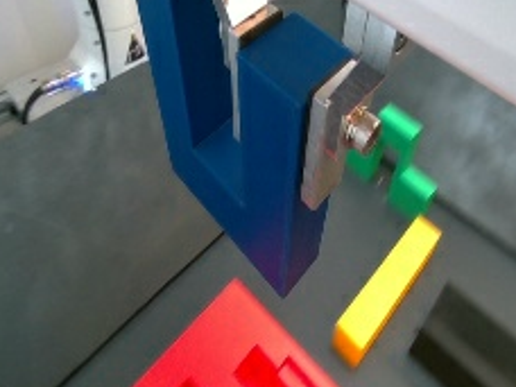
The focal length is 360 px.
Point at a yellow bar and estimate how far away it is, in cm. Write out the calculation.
Location: (370, 313)
Edges: (340, 354), (430, 224)
Span in pixels = √((430 - 340)² + (354 - 224)²) = 158 px
Actual span ≈ 20.7 cm
Distance = focal length × actual span / span in pixels = 360 × 20.7 / 158 = 47.2 cm
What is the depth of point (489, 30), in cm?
6.0
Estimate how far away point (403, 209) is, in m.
0.574
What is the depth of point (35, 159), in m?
0.389
